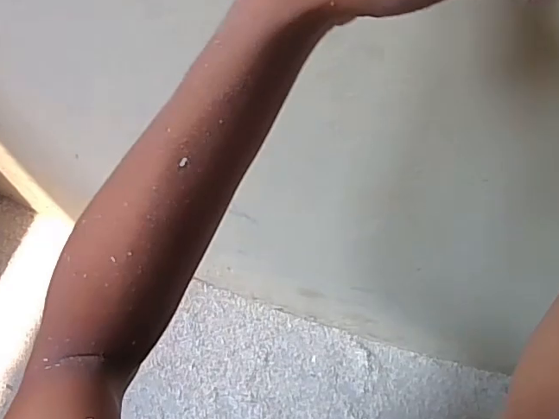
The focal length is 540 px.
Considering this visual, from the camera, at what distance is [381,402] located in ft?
2.676

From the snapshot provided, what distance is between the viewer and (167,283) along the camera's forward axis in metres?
0.287

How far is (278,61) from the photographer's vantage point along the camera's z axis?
9.02 inches

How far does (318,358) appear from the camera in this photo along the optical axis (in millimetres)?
835

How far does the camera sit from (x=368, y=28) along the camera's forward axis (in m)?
0.383

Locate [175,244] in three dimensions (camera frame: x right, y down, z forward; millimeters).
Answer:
(-54, 19, 273)

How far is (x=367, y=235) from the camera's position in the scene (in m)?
0.620

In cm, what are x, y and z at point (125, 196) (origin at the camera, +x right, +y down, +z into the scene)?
(-7.7, -0.6, 26.2)

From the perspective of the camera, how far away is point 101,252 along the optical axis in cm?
26.8

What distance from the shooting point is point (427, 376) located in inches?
33.55

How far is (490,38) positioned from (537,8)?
4.7 cm

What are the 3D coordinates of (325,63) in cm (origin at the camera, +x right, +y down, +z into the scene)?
(3.7, -11.8, 41.9)

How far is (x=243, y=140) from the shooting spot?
0.844 ft
